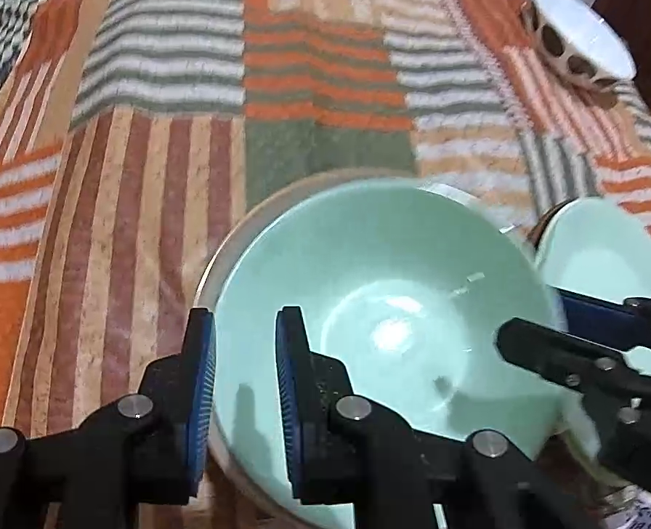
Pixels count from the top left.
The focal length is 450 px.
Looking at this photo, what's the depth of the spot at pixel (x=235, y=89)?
0.26 metres.

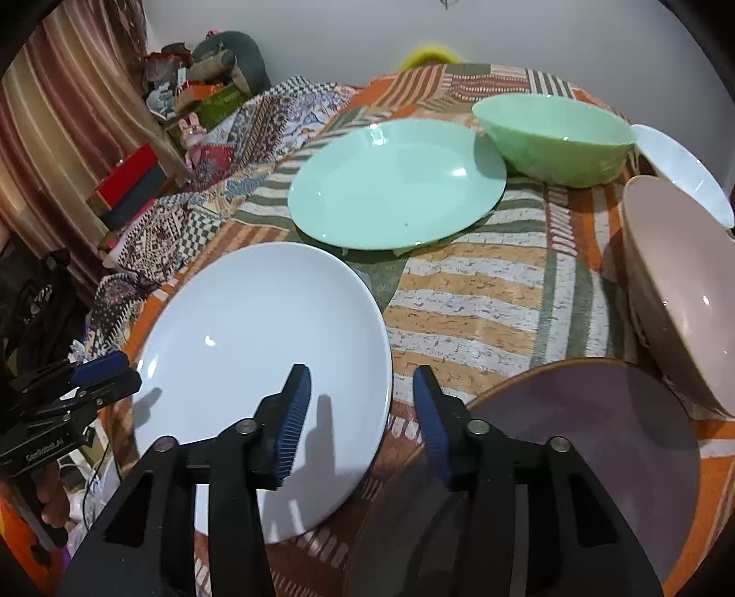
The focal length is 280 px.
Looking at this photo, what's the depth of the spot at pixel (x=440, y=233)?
0.17 metres.

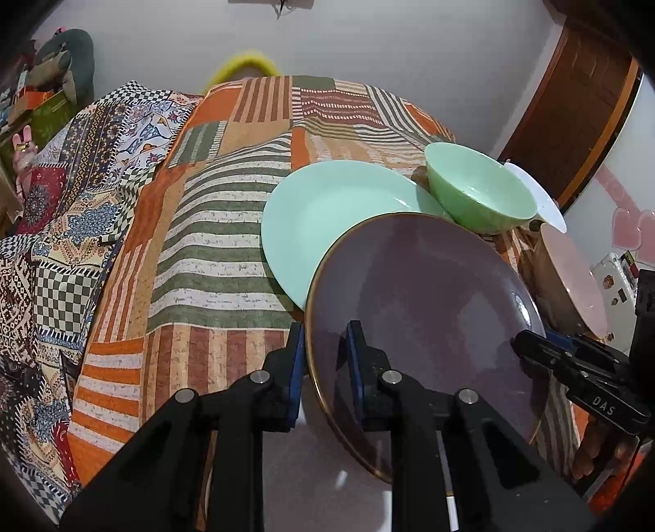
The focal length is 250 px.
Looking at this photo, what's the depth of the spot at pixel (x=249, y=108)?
0.44 metres.

